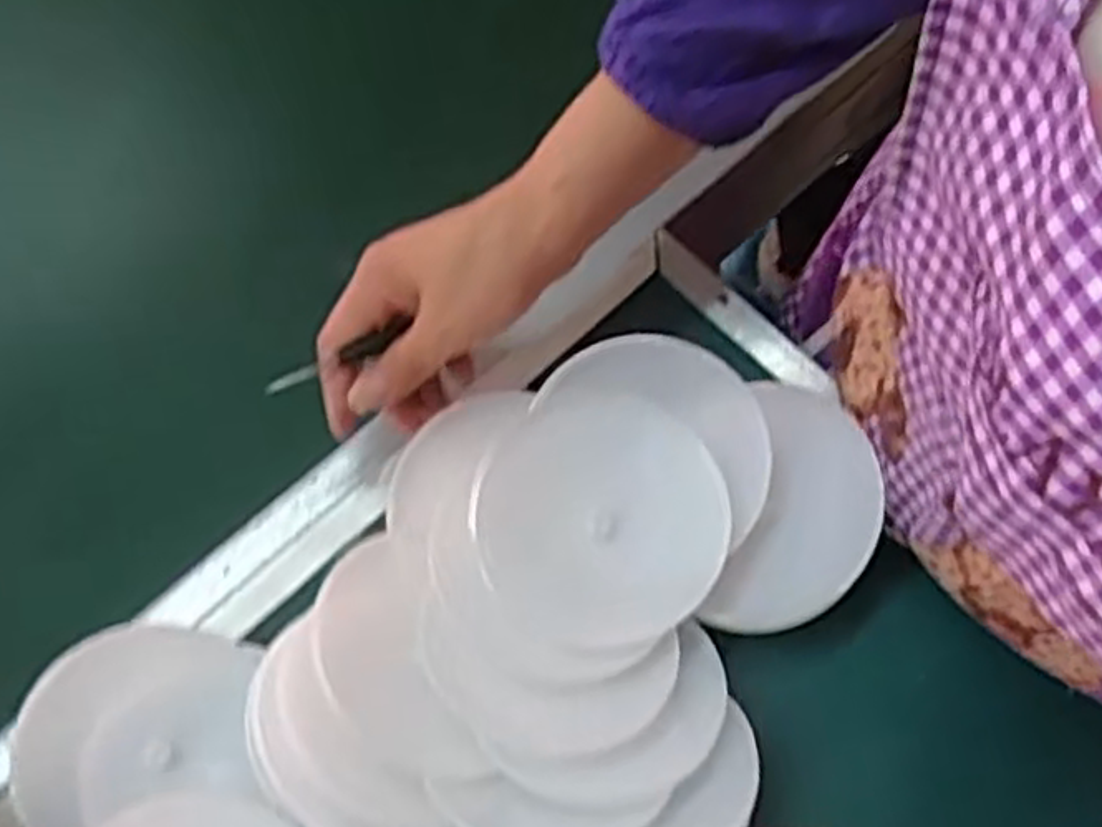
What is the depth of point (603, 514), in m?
0.491
